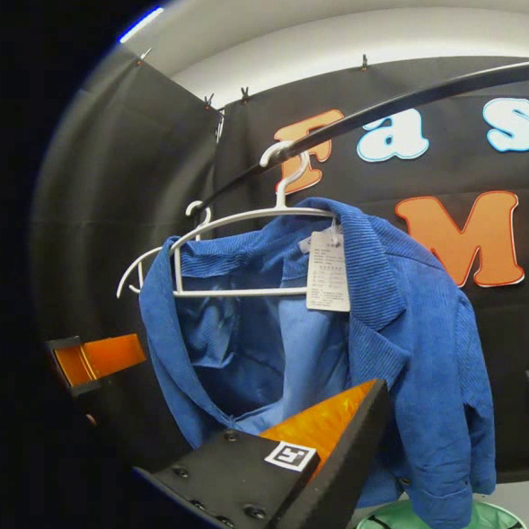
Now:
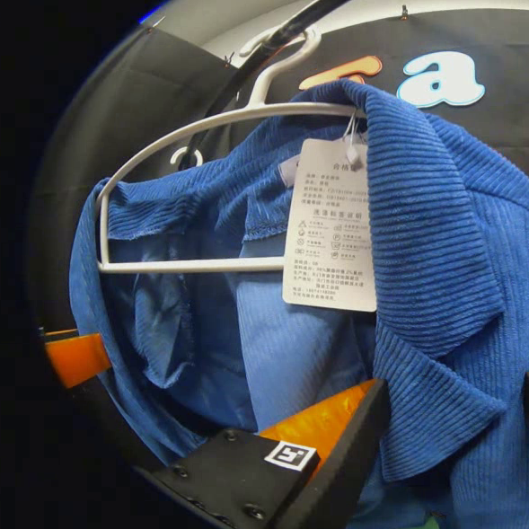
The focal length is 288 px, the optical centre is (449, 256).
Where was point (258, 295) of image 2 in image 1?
[291, 306]
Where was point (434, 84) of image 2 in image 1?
[387, 139]
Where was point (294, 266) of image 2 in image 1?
[311, 291]
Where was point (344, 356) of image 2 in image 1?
[334, 336]
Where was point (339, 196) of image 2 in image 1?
[330, 259]
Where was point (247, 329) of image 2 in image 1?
[286, 322]
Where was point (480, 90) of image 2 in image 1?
[425, 143]
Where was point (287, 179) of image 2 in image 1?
[304, 249]
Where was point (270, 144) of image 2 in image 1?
[290, 229]
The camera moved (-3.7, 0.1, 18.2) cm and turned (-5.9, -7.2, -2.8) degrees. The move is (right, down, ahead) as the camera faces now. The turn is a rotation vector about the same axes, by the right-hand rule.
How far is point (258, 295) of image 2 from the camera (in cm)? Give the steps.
In image 1: (291, 306)
Lens distortion: too large to triangulate
Estimated depth ≈ 13.6 cm
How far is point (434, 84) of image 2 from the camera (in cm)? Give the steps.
In image 1: (387, 139)
Lens distortion: too large to triangulate
Estimated depth ≈ 68.5 cm
